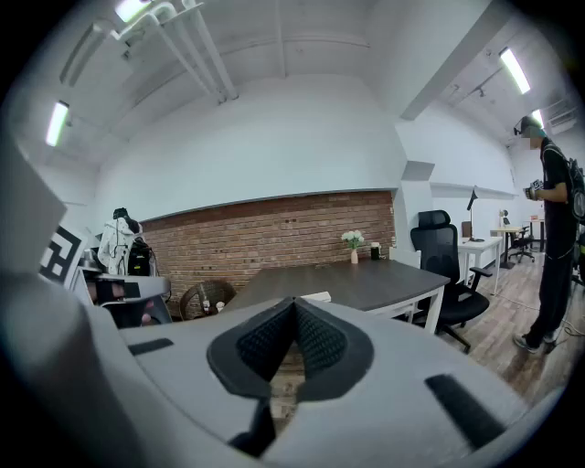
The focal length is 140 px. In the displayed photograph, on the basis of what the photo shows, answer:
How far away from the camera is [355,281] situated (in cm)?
75.9

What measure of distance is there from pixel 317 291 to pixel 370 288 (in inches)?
11.00

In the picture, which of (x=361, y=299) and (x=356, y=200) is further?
(x=356, y=200)

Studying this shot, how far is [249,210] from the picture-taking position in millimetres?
1348

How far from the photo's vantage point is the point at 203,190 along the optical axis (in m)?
1.230

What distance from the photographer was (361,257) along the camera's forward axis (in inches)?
50.57

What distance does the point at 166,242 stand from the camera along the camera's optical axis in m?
1.380

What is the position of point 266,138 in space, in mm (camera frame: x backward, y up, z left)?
(-1219, 906, 273)

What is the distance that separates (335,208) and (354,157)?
534mm

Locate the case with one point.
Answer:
(317, 297)

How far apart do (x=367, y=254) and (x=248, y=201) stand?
1293 millimetres

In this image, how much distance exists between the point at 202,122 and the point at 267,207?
4.539ft

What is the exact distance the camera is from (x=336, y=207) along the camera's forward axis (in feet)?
4.315

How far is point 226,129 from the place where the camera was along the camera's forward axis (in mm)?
1240

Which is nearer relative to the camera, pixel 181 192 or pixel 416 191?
pixel 416 191

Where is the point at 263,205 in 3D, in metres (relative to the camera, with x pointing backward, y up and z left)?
(-1.344, 0.242, 0.300)

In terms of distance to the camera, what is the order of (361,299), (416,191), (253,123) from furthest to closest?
(253,123), (416,191), (361,299)

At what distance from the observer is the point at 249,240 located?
4.389 feet
